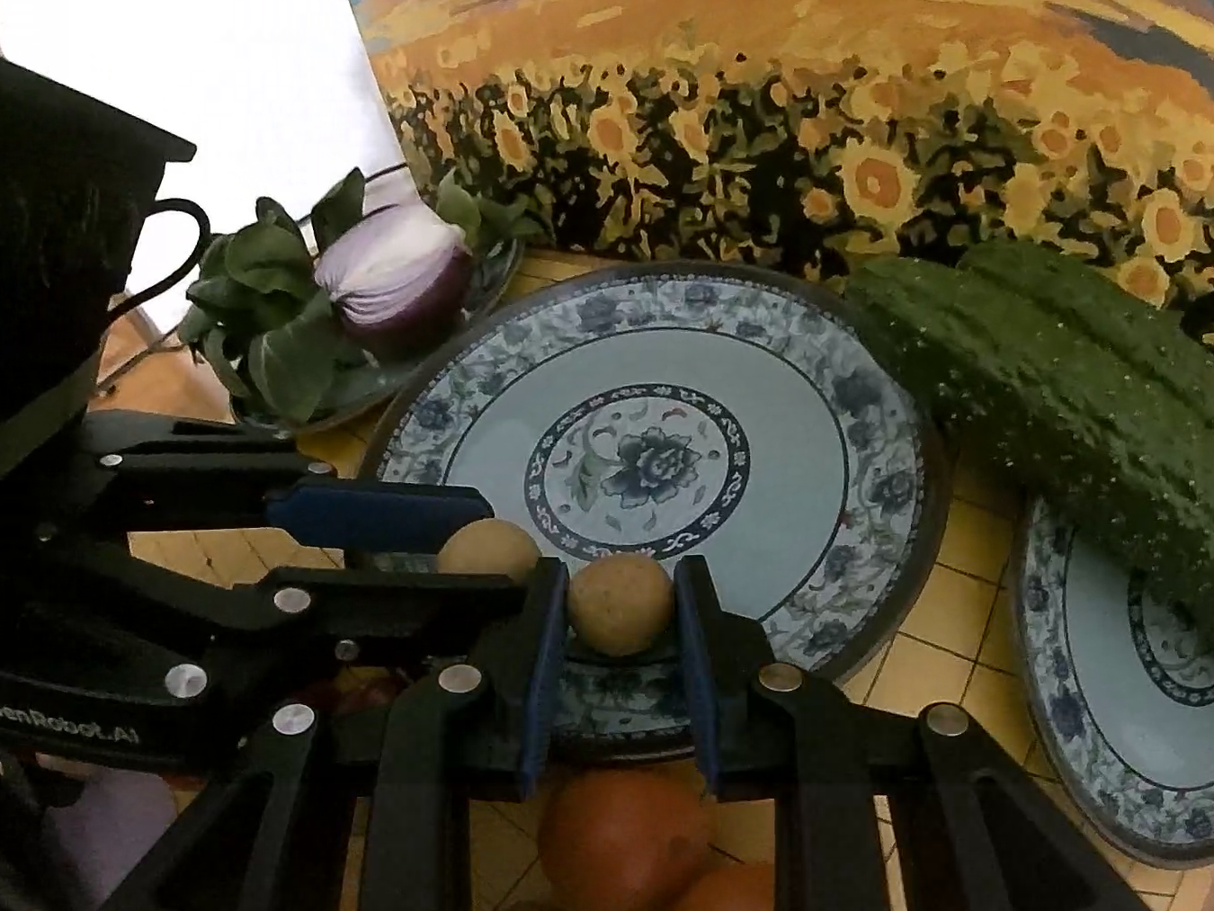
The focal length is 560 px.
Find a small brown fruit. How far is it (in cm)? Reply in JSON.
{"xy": [620, 596], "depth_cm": 10.8}
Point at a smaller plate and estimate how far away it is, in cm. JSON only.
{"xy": [370, 385], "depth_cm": 21.5}
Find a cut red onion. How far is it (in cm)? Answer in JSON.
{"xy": [396, 275], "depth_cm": 19.9}
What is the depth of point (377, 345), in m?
0.207
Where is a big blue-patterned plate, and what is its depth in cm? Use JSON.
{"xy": [660, 409], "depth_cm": 17.7}
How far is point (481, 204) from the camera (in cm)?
23.0
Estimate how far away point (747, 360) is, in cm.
18.2
